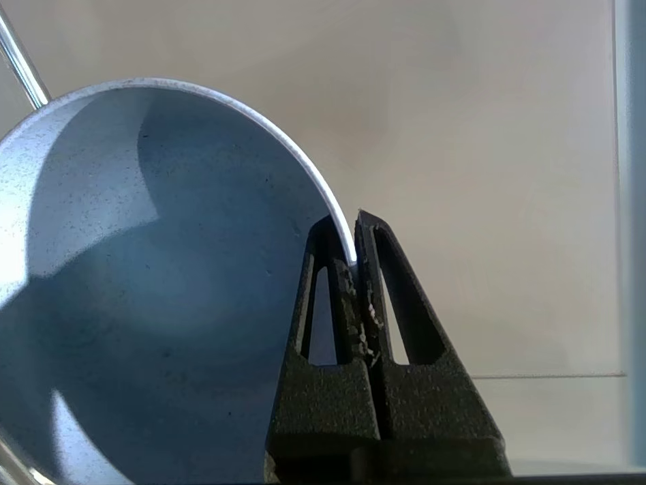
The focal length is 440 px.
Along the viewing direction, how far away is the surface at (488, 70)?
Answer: roughly 8.3in
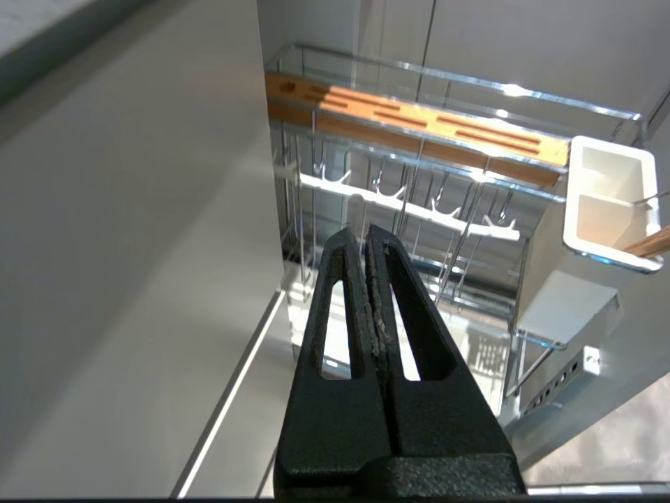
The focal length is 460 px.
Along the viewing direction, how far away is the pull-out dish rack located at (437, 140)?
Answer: roughly 19.6in
